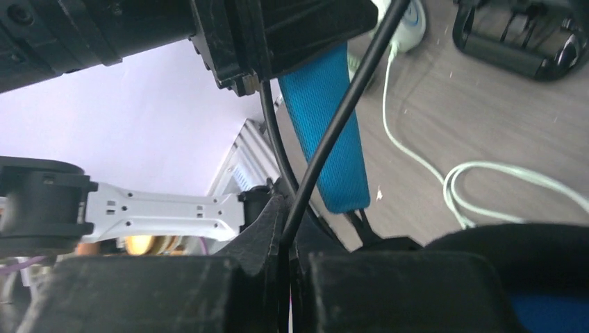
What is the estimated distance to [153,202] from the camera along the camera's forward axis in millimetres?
402

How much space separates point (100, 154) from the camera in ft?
2.063

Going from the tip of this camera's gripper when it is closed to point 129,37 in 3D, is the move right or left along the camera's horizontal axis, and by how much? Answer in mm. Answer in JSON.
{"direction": "left", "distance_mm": 59}

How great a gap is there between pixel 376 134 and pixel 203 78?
0.387 metres

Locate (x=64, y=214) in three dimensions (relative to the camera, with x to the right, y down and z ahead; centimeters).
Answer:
(-26.0, 5.1, 34.2)

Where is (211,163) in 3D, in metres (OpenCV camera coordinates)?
(-0.208, -0.018, 0.789)

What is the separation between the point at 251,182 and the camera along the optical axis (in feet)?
2.279

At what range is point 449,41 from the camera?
400 mm

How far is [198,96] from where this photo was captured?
2.145 feet

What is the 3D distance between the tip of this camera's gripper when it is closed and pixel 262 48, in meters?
0.074

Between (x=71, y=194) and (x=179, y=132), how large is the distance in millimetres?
358

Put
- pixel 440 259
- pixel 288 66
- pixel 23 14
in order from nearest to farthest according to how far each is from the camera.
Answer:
pixel 440 259
pixel 23 14
pixel 288 66

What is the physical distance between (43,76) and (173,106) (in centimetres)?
56.1

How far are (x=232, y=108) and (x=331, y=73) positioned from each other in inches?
22.95

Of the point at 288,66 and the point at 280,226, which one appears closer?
the point at 280,226

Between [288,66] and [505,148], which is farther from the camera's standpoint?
[505,148]

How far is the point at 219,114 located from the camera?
2.323 feet

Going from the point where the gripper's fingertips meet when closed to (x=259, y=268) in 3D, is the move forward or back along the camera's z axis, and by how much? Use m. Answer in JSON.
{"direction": "back", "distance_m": 0.084}

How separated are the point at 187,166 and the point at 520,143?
2.202ft

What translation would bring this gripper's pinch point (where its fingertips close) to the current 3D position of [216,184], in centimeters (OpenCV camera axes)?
(-20.1, 2.0, 67.4)

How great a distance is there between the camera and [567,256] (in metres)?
0.095

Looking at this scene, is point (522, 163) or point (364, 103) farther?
point (364, 103)

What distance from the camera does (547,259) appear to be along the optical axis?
3.78 inches

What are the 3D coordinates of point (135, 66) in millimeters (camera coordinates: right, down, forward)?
(-290, -194, 556)

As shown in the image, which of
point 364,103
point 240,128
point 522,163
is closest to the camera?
point 522,163

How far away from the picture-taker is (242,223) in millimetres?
439

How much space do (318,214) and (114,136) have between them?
0.449 m
